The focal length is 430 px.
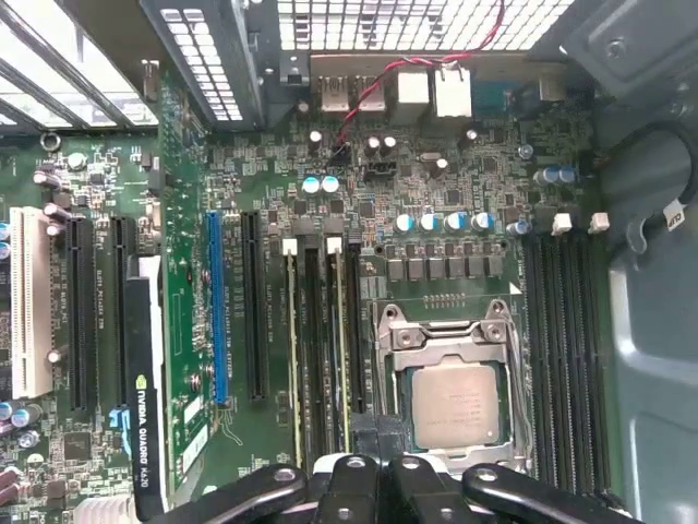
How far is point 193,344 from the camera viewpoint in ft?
0.550

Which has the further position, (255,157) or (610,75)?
(255,157)

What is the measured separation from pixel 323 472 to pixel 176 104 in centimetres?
13.5

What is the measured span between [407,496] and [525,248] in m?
0.167

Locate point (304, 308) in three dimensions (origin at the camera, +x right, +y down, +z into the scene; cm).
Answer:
(-2.1, 2.0, 21.3)

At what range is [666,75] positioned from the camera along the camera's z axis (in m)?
0.166

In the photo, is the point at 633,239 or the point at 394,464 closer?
the point at 394,464

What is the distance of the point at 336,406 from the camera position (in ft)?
0.694

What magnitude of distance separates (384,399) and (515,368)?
0.225 feet

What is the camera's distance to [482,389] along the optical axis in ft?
0.703

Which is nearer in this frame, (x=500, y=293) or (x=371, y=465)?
(x=371, y=465)

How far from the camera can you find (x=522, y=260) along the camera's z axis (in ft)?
0.744

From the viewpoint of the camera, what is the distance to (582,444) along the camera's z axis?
0.221 m

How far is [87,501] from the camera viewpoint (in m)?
0.198

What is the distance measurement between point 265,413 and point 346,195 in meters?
0.115

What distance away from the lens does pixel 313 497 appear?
0.097 m

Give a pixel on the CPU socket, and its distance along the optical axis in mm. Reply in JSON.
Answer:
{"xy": [453, 394], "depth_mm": 213}

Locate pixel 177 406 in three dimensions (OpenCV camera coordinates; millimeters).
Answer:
(-58, 47, 147)
